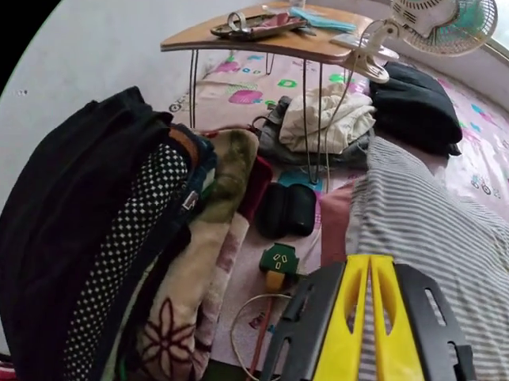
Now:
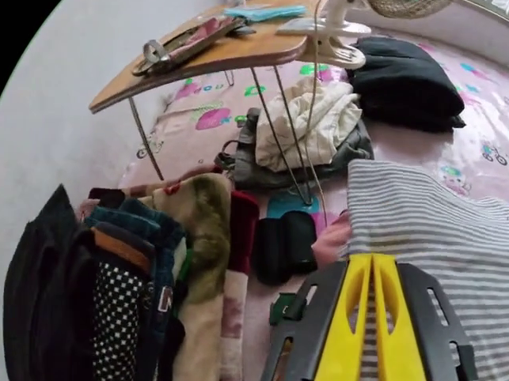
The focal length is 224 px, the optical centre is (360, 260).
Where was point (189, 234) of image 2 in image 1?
[218, 169]
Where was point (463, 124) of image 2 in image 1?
[458, 153]
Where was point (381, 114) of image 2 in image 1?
[390, 128]
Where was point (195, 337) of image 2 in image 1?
[197, 248]
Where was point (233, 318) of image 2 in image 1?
[228, 252]
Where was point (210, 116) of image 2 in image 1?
[244, 94]
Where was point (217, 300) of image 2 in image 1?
[224, 226]
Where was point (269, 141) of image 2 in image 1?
[295, 124]
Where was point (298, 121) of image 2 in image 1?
[323, 114]
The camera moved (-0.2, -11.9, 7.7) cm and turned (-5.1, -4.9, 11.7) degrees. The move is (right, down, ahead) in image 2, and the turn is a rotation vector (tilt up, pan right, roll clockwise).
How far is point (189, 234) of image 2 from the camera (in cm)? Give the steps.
Same point in image 1: (218, 169)
Lens distortion: too large to triangulate
Estimated depth: about 33.5 cm
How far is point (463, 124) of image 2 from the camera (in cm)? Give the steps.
Same point in image 1: (458, 153)
Lens distortion: too large to triangulate
Estimated depth: about 72.7 cm
